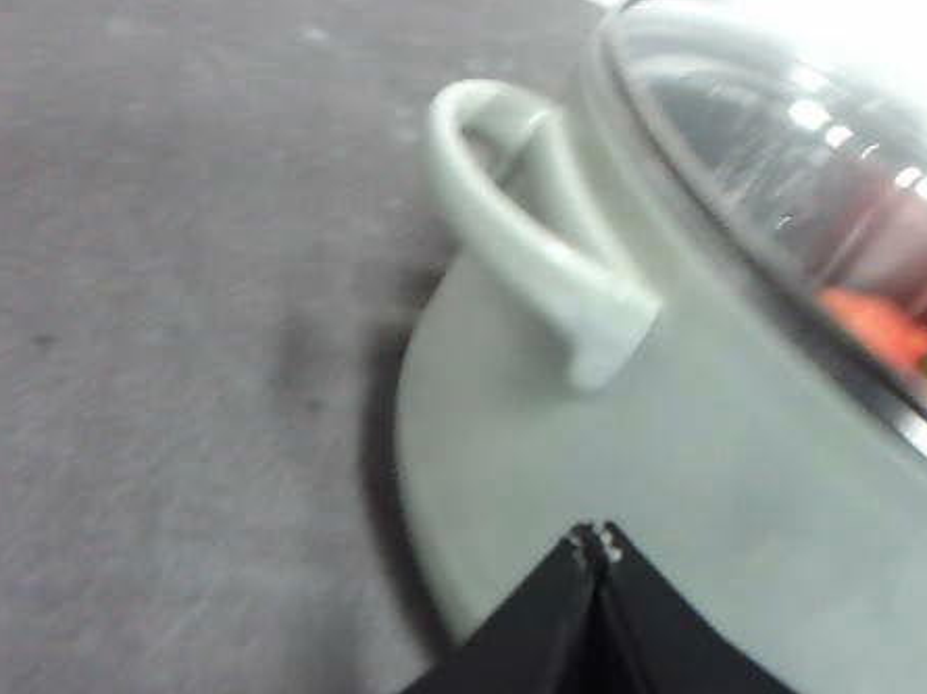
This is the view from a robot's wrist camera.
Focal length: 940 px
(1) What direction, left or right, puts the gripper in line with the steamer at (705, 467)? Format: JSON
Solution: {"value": "right"}
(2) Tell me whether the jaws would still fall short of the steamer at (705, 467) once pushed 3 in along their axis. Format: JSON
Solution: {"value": false}
